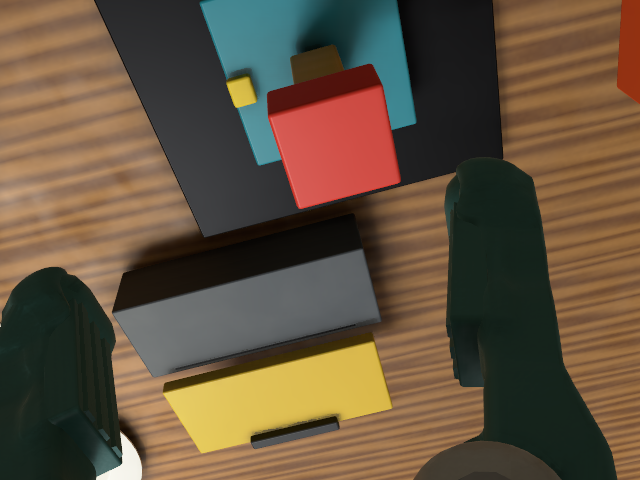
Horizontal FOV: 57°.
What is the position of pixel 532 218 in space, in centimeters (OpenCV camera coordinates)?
(3.6, -0.4, 9.9)

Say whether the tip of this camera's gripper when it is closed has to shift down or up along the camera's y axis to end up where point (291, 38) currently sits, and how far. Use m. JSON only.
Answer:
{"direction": "up", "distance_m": 0.122}

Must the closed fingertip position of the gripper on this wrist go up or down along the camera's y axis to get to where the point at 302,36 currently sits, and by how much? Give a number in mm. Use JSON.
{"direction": "up", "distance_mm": 123}

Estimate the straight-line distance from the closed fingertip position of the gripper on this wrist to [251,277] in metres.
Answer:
0.324

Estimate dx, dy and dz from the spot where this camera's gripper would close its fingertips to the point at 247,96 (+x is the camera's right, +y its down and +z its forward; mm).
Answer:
(-34, -90, 235)

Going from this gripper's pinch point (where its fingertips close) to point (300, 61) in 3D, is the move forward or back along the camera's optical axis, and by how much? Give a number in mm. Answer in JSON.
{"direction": "forward", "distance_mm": 210}

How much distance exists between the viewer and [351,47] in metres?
0.353

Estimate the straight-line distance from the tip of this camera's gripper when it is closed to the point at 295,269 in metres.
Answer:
0.320

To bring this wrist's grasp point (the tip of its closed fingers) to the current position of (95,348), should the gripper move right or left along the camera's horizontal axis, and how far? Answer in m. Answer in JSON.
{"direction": "left", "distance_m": 0.032}

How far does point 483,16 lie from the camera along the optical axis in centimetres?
38.0

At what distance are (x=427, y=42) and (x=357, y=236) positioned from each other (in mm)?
148

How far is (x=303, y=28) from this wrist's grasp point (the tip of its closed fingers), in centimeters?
25.5

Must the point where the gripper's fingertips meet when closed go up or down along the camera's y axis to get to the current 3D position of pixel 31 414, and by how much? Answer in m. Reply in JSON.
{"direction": "down", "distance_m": 0.024}

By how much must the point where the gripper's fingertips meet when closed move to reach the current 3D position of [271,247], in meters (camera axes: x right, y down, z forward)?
(-0.028, 0.003, 0.343)

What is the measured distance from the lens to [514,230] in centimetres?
9.8

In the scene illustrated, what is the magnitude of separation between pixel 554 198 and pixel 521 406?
1.482ft

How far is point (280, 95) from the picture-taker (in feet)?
0.881

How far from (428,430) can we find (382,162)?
0.467 metres

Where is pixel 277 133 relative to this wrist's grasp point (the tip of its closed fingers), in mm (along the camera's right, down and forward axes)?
(-9, -50, 138)

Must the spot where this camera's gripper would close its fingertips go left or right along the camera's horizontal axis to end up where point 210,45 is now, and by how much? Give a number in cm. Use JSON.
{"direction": "left", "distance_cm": 6.0}
